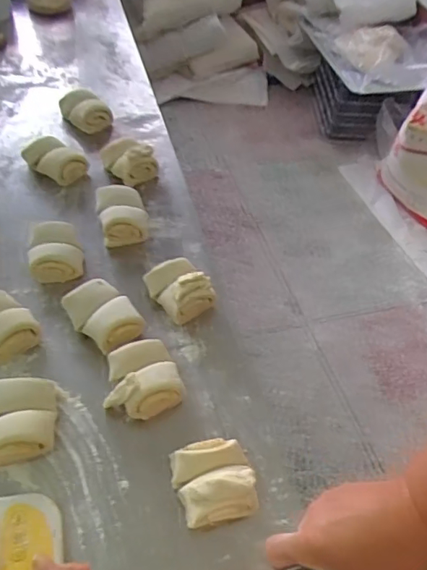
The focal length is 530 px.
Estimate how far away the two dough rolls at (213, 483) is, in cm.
48.9
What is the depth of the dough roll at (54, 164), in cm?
78.3
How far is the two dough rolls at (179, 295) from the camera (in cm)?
64.3
